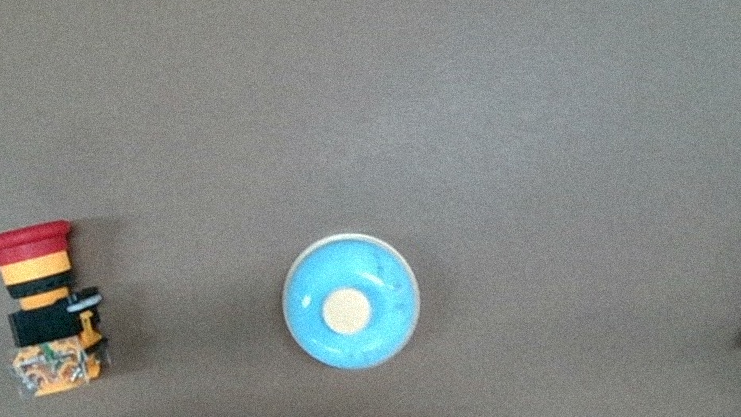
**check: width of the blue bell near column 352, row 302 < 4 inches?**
Yep

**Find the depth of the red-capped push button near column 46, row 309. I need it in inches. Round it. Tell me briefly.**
Around 11 inches.

